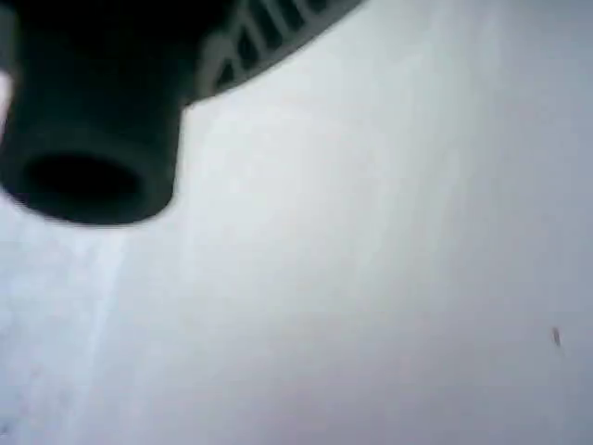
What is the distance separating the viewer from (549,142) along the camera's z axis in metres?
0.28

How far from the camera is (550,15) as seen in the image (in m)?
0.28

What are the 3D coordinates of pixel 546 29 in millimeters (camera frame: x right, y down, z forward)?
(169, -123, 278)

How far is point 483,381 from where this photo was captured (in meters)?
0.27

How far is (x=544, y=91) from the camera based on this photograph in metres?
0.28

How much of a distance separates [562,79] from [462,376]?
0.21m

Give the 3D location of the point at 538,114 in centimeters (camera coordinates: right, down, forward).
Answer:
(16.3, -6.7, 27.8)

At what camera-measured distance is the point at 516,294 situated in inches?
10.83

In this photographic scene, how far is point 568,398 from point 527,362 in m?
0.04

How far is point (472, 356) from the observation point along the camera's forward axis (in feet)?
0.90

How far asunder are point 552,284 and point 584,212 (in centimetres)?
5.1

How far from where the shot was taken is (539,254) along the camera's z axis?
0.28 m

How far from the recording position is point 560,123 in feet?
0.91

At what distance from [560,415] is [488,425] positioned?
0.05 meters

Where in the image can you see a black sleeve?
[88,157]
